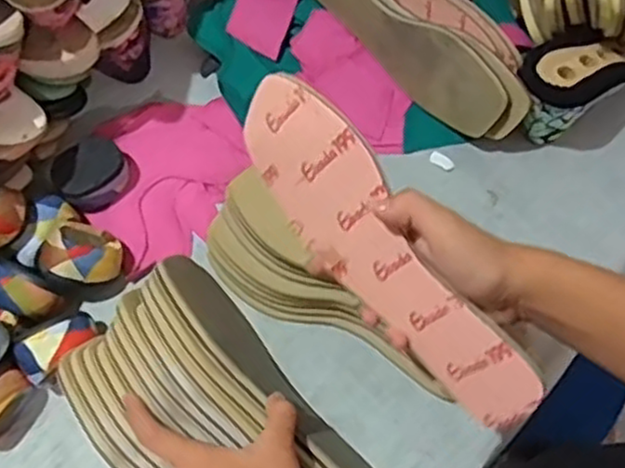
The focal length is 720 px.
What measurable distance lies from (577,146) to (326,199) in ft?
1.006

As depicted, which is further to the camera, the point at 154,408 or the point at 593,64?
the point at 593,64

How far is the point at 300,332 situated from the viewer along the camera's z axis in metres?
0.591

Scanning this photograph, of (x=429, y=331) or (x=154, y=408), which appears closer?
(x=429, y=331)

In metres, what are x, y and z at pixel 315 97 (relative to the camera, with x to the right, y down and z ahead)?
(0.002, -0.078, 0.409)

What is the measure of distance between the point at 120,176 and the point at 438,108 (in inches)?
11.31

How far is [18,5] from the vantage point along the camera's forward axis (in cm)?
52.0

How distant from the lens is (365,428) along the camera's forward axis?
55.5 centimetres

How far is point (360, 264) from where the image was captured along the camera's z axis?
433 millimetres

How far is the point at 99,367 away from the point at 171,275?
8.3 centimetres

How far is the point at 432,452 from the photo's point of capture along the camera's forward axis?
0.542 m

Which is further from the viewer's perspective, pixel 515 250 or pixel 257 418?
pixel 257 418

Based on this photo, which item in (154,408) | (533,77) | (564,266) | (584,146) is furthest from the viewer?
(584,146)

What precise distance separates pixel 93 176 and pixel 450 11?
13.01 inches

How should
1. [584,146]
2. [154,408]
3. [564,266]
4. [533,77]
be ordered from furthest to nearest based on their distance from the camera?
[584,146] > [533,77] > [154,408] > [564,266]

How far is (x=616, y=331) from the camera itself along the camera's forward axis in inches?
14.87

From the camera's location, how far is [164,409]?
49.2 centimetres

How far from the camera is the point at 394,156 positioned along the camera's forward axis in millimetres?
641

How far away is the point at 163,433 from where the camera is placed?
1.545 ft

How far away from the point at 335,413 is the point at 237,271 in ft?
0.447

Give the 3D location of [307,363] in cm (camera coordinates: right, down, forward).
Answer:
(-0.4, 10.5, 57.9)

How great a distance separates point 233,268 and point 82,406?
0.510 feet

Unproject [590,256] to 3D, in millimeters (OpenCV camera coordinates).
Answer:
(239, 20, 612)
